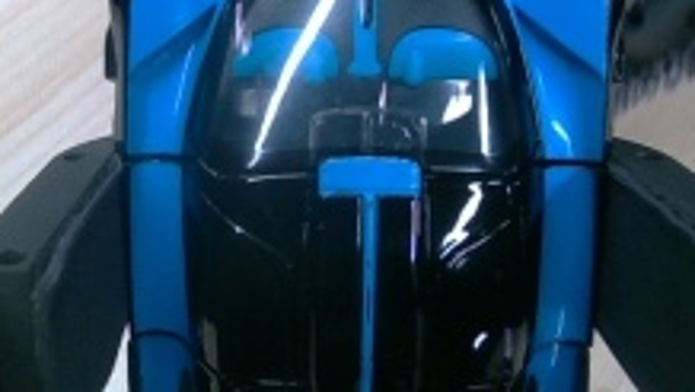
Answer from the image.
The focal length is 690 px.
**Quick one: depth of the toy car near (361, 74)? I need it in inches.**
roughly 3.0 inches

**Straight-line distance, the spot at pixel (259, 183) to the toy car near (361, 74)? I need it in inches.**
roughly 0.6 inches

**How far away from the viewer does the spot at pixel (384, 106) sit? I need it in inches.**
roughly 3.0 inches

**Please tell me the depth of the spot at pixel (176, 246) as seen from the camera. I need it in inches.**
roughly 3.1 inches

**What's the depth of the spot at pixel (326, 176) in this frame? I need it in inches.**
roughly 2.9 inches

